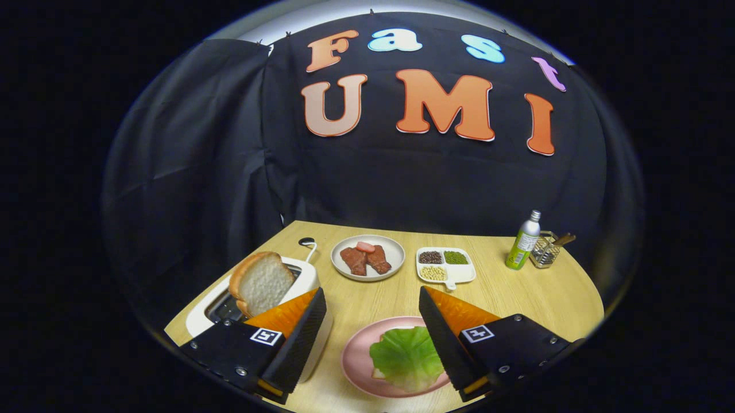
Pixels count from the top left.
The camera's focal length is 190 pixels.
How much depth separates the white toaster at [307, 274] from the surface at [330, 252]?
34.6 centimeters.

which is nearer, the surface at [456, 155] or the green bottle at [524, 241]
The green bottle at [524, 241].

From the camera's point of view, which is nearer: the surface at [487, 251] or the wooden table at [517, 298]?
The wooden table at [517, 298].

The surface at [306, 218] is how far from the camera?
101.6 centimeters.

Could you estimate how far the surface at [413, 334] is from the camera?
26.7 centimeters.

Tell me the distance from the viewpoint to the surface at [352, 105].
65.6 centimeters.

